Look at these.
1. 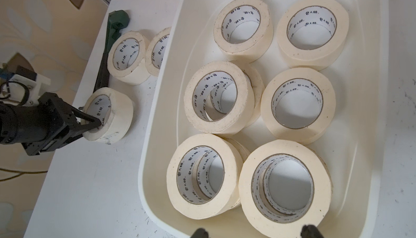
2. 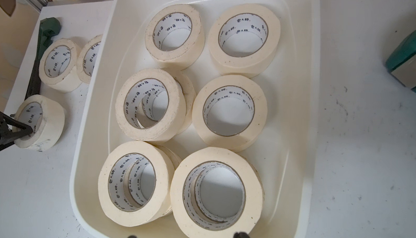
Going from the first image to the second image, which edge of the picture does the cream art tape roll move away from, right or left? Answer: Right.
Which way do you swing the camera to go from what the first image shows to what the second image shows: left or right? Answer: Right.
